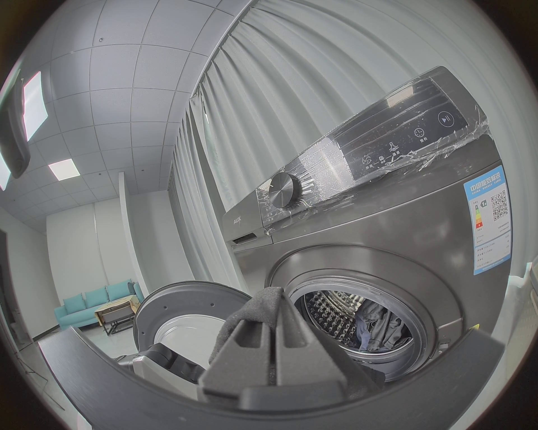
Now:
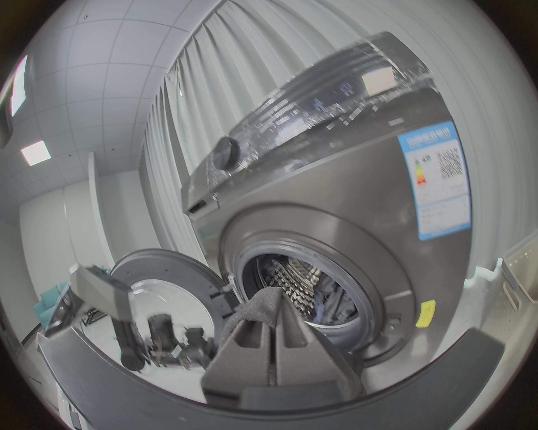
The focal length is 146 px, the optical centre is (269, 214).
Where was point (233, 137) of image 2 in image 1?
[292, 173]
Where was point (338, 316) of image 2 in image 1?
[385, 343]
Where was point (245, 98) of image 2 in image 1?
[273, 122]
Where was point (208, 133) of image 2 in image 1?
[239, 157]
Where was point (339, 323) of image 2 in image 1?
[385, 350]
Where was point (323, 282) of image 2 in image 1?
[368, 309]
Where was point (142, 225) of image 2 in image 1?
[171, 242]
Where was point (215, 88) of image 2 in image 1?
[241, 112]
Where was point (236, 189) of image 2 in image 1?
[295, 226]
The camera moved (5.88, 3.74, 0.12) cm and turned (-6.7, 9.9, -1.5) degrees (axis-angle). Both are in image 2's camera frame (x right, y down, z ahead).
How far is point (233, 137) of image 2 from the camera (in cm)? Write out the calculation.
Match in image 1: (292, 173)
Lens distortion: too large to triangulate
Depth by eye ≈ 22.7 cm
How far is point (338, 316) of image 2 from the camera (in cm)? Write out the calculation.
Match in image 1: (385, 343)
Lens distortion: too large to triangulate
Depth by eye ≈ 31.1 cm
